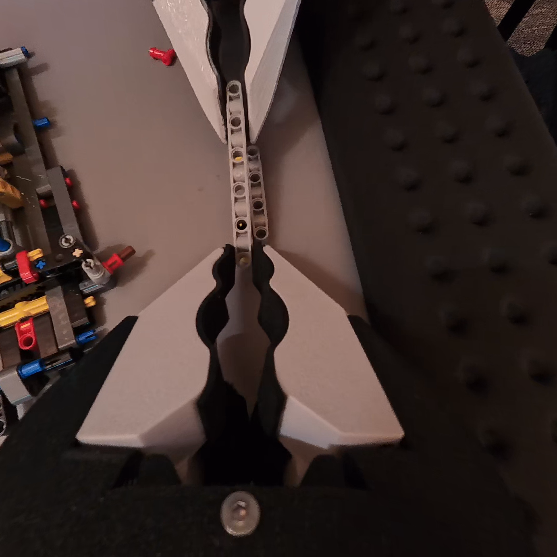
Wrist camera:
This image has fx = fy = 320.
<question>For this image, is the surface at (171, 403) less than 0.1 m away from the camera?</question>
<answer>yes</answer>
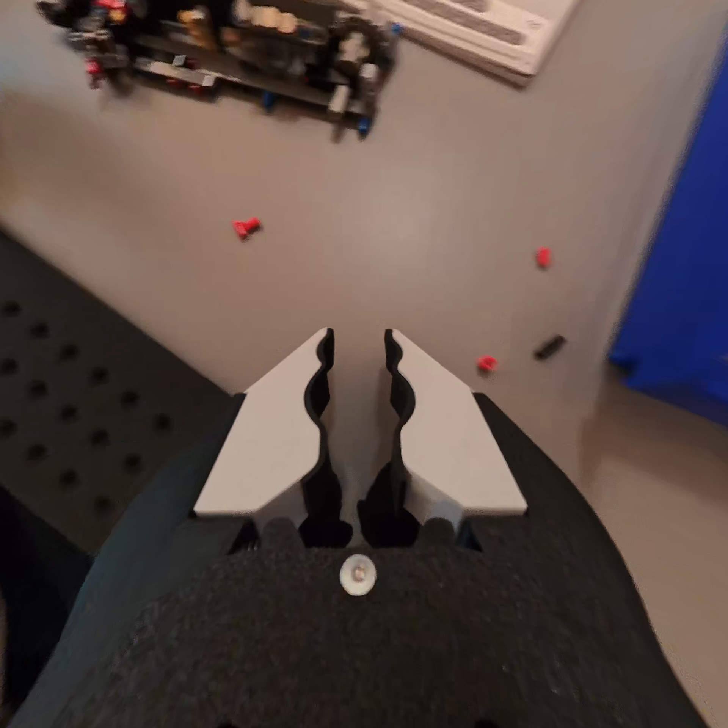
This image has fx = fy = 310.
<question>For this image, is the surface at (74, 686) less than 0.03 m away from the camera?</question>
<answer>no</answer>
